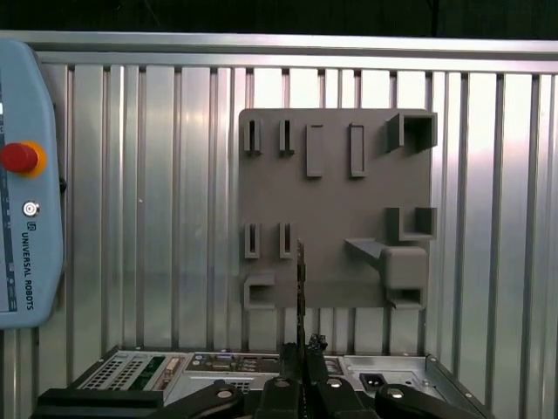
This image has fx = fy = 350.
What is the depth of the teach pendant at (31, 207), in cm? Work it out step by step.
Physical span ≈ 28.0 cm
Edge pixels: (31, 50), (31, 327)
Span in the image = 327 − 50 = 277 px
Distance = focal length × physical span ÷ span in the image = 350 × 28.0 ÷ 277 = 35.4 cm
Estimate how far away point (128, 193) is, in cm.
37.9
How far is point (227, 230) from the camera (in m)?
0.38
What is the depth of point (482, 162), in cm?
37.9
